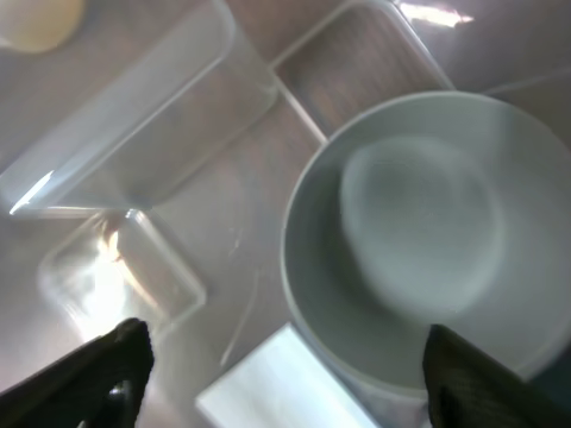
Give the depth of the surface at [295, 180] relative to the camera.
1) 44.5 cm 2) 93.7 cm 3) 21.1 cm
3
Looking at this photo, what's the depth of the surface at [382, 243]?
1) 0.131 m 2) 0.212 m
2
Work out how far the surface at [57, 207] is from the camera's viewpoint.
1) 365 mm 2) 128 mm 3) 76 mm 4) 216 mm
4
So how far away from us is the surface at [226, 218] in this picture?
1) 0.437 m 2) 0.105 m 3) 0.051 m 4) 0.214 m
4
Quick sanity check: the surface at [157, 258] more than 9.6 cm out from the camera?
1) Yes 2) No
1
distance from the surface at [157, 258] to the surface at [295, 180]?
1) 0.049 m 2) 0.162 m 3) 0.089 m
3
